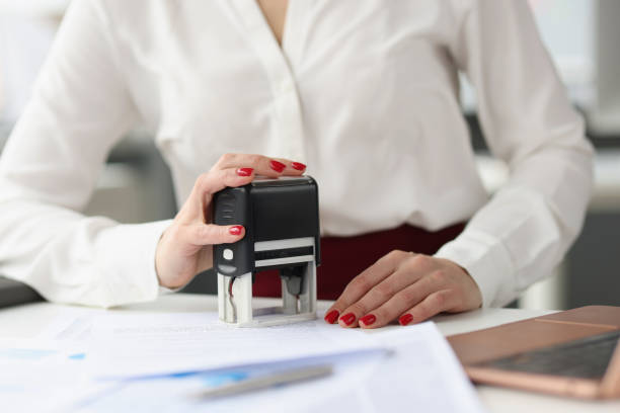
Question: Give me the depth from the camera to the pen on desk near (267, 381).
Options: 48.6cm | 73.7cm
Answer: 73.7cm

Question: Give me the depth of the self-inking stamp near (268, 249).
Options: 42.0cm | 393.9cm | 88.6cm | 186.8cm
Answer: 88.6cm

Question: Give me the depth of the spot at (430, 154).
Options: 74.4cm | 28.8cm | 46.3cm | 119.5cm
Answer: 119.5cm

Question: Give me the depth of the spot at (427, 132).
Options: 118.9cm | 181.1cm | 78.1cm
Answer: 118.9cm

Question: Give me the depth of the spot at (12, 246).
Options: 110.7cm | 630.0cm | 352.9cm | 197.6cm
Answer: 110.7cm

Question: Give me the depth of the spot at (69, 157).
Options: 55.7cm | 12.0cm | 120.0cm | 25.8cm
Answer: 120.0cm

